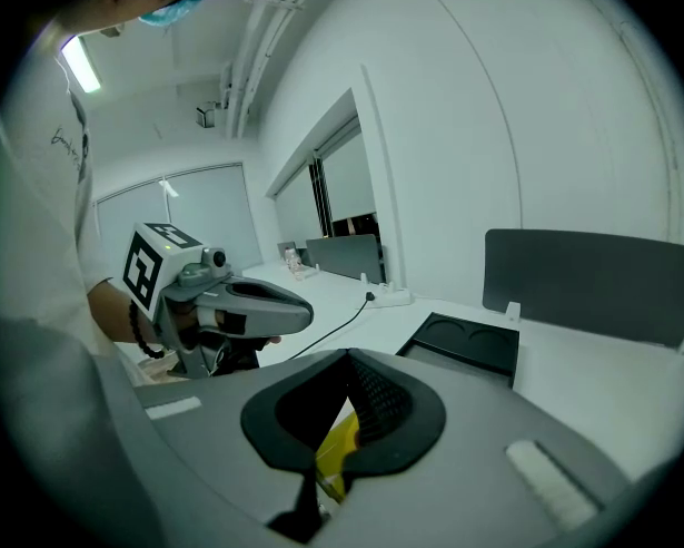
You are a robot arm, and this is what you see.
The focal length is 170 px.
Please tell me the depth of point (388,217) as seen from the camera. Use m.
0.70 m
what is distance between point (264,219) and point (388,217)
Use m.
2.29 m
how far away is point (269,158) from the camera in this shot
Use m.
1.83 m
How far from the camera would you say point (294,223) is? Use m.
2.02 m
Find the distance between point (457,216) and point (269,158). Use m.
2.31 m
point (304,237) or point (457,216) nearer to camera
point (457,216)
Which is further into the scene, point (264,219) or point (284,117)?
point (264,219)
